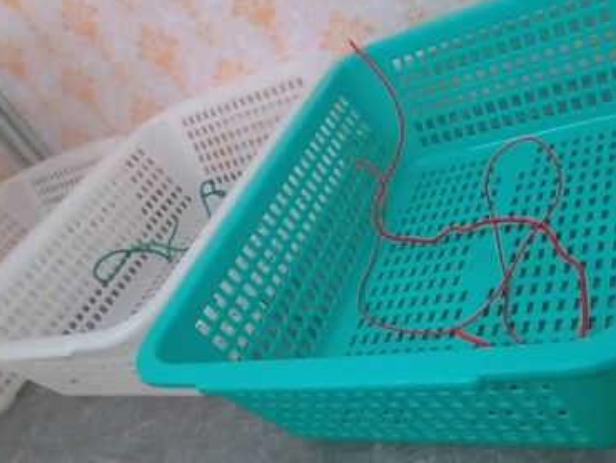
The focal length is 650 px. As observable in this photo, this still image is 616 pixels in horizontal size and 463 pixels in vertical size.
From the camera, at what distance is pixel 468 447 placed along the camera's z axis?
32.2cm

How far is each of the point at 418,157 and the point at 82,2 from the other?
409 millimetres

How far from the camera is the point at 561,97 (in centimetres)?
48.4

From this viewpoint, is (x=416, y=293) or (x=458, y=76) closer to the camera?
(x=416, y=293)

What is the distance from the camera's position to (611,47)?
45.4cm

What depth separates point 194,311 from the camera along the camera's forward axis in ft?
1.219

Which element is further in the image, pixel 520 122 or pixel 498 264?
pixel 520 122

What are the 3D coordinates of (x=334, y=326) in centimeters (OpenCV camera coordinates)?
(1.8, 6.5, 44.2)

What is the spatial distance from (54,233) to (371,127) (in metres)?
0.308

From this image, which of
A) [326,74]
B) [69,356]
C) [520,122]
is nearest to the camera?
[69,356]

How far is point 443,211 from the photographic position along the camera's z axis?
492 mm

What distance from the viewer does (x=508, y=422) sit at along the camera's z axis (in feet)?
0.911

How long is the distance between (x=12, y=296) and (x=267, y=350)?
0.930ft

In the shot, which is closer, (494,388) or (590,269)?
(494,388)

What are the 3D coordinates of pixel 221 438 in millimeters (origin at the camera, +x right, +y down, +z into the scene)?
(-57, 137, 424)

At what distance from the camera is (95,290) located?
0.620 meters

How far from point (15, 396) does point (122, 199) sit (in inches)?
8.48

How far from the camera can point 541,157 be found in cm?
48.0

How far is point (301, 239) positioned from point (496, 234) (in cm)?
13.2

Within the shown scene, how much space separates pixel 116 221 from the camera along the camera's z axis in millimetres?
660

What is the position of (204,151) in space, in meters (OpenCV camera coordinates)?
(-0.111, -0.085, 0.719)

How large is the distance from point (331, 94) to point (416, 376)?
0.333 metres

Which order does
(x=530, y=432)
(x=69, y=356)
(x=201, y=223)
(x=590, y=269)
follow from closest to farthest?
(x=530, y=432) < (x=590, y=269) < (x=69, y=356) < (x=201, y=223)
